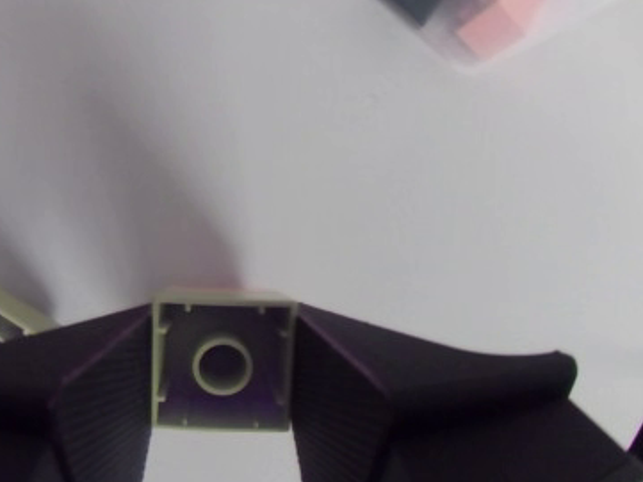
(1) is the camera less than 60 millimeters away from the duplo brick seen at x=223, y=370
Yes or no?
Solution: No.
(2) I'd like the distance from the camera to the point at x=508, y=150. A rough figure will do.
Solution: 161 millimeters or so.
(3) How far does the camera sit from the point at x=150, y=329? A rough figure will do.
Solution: Roughly 79 millimeters.
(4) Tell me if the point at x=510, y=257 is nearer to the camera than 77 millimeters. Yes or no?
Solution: No.
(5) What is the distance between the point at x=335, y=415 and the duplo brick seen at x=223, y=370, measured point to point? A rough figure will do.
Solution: About 31 millimeters, straight-line.
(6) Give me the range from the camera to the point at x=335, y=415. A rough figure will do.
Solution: Maybe 63 millimeters.
